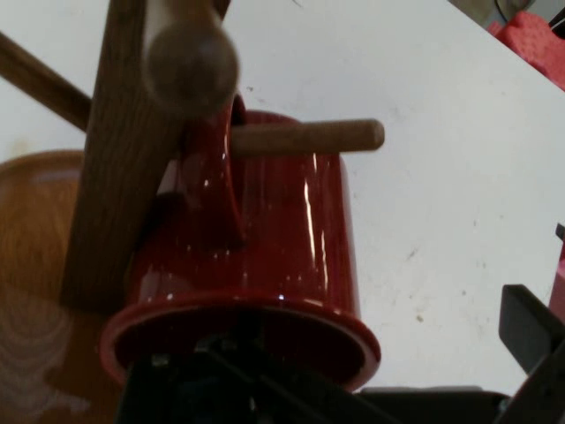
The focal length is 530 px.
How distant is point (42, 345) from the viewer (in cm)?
24.1

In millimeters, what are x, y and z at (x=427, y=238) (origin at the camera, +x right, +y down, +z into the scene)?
(105, 19, 387)

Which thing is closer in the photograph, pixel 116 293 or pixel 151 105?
pixel 151 105

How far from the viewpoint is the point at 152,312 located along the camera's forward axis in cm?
16.4

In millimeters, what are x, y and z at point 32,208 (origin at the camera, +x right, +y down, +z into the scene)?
(-126, -1, 270)

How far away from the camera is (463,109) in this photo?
485 mm

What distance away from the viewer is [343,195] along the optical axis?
0.214m

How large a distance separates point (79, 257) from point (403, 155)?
11.24 inches

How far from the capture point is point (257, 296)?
16.0 centimetres

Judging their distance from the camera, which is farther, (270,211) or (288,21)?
(288,21)

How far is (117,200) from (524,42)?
678mm

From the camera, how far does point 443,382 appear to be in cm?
33.1

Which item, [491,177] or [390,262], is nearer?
[390,262]

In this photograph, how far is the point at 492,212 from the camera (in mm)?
429

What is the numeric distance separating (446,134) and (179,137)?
0.355m

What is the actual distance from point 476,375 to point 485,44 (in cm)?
36.4

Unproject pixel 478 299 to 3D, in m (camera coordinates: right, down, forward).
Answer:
(0.137, 0.062, 0.376)

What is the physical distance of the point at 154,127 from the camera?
0.450ft

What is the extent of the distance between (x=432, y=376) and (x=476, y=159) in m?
0.206

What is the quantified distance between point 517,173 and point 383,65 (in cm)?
15.0

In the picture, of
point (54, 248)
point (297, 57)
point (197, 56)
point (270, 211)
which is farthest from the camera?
point (297, 57)

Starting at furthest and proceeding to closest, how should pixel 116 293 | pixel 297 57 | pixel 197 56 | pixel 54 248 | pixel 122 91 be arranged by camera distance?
pixel 297 57 → pixel 54 248 → pixel 116 293 → pixel 122 91 → pixel 197 56

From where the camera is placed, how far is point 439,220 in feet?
1.316
